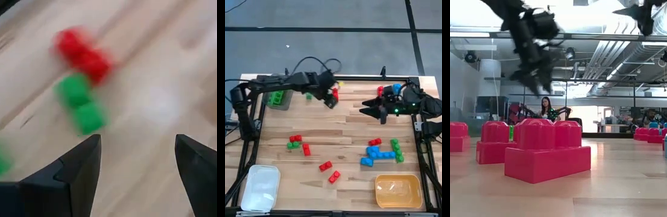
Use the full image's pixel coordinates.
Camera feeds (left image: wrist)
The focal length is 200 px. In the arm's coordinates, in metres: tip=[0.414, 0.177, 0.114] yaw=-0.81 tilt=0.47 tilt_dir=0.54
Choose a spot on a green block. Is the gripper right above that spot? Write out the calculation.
Green block: at (81, 103)
Where the gripper would land: (120, 138)
Gap right in the picture ~ -0.042 m
Gap up in the picture ~ 0.036 m
Picture right, in the arm's axes = (cos(yaw), sin(yaw)) = (cos(-0.81), sin(-0.81)) = (0.689, -0.724)
Picture up, in the arm's axes = (-sin(yaw), cos(yaw)) = (0.724, 0.689)
Move = gap right * picture right + gap up * picture up = -0.042 * (0.689, -0.724) + 0.036 * (0.724, 0.689) = (-0.003, 0.055) m
Goal = tip + move = (0.414, 0.177) + (-0.003, 0.055) = (0.411, 0.232) m
Length of the move = sqrt((-0.003)**2 + 0.055**2) = 0.055 m
Lined up (within 0.02 m)? 0.055 >= 0.02, so no
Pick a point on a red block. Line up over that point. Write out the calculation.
Red block: at (84, 54)
Where the gripper would land: (120, 138)
Gap right in the picture ~ -0.040 m
Gap up in the picture ~ 0.088 m
Picture right, in the arm's axes = (cos(yaw), sin(yaw)) = (cos(-0.81), sin(-0.81)) = (0.689, -0.724)
Picture up, in the arm's axes = (-sin(yaw), cos(yaw)) = (0.724, 0.689)
Move = gap right * picture right + gap up * picture up = -0.040 * (0.689, -0.724) + 0.088 * (0.724, 0.689) = (0.036, 0.090) m
Goal = tip + move = (0.414, 0.177) + (0.036, 0.090) = (0.450, 0.267) m
Length of the move = sqrt(0.036**2 + 0.090**2) = 0.097 m
Lined up already (within 0.02 m)? 0.097 >= 0.02, so no
